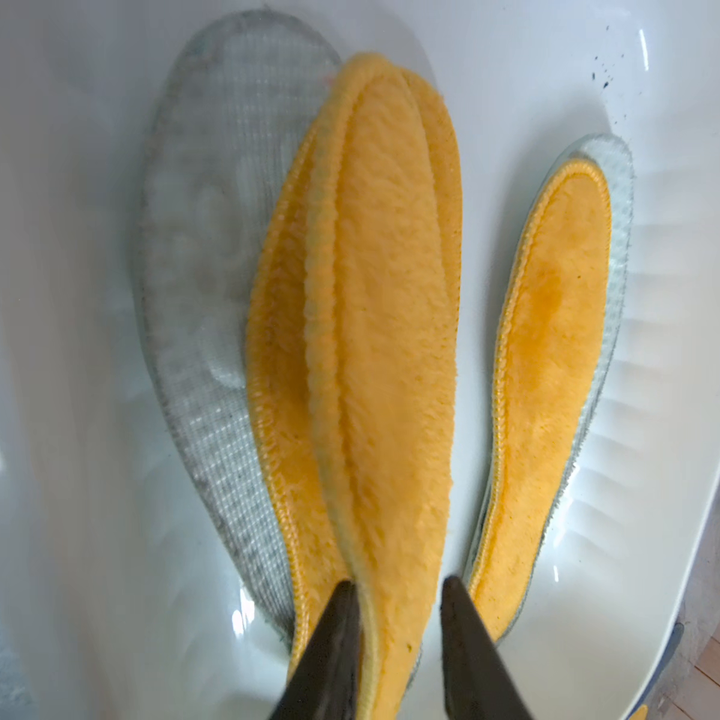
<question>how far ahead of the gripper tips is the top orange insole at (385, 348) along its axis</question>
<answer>2.5 centimeters.</answer>
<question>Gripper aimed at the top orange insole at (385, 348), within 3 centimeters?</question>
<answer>Nope.</answer>
